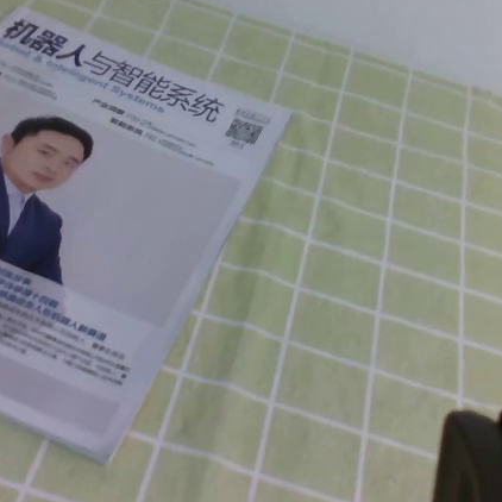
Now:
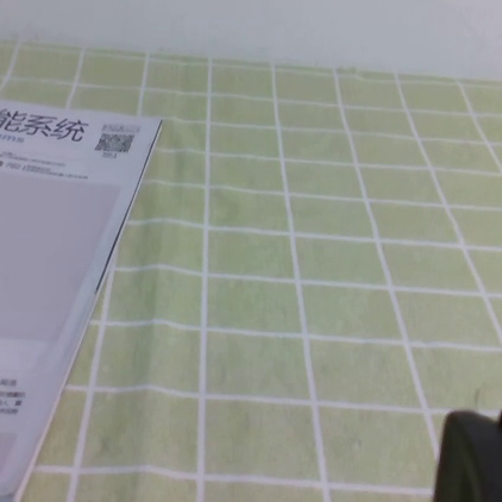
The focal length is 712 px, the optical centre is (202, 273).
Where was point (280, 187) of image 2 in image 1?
[385, 211]
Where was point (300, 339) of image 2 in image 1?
[366, 371]
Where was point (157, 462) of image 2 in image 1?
[224, 453]
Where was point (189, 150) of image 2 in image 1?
[310, 152]
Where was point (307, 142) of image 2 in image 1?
[422, 166]
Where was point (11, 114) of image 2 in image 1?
[156, 79]
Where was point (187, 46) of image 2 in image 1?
[333, 35]
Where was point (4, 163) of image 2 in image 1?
[143, 132]
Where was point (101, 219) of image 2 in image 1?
[218, 210]
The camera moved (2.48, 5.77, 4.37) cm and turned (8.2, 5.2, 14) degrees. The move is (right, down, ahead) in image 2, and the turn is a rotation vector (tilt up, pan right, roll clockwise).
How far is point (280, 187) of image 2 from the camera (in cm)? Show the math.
Match in image 1: (385, 211)
Lens distortion: small
With the camera's turn undone = (385, 211) rotated by (-8.2, -5.2, -14) degrees = (310, 279)
Disparity in y = 279 - 187 = 92 px
Pixels from centre = 279 - 273 = 6 px
Depth = (focal length * move down - pixels from centre * move ahead) / disparity = (712 * 5.77 - 6 * 4.37) / 92 = (4108.24 - 26.22) / 92 = 4082.02 / 92 = 44.4 cm
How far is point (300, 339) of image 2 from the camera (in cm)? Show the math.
Match in image 1: (366, 371)
Lens distortion: small
With the camera's turn undone = (366, 371) rotated by (-8.2, -5.2, -14) degrees = (334, 438)
Disparity in y = 438 - 339 = 99 px
Pixels from centre = 438 - 273 = 165 px
Depth = (focal length * move down - pixels from centre * move ahead) / disparity = (712 * 5.77 - 165 * 4.37) / 99 = (4108.24 - 721.05) / 99 = 3387.19 / 99 = 34.2 cm
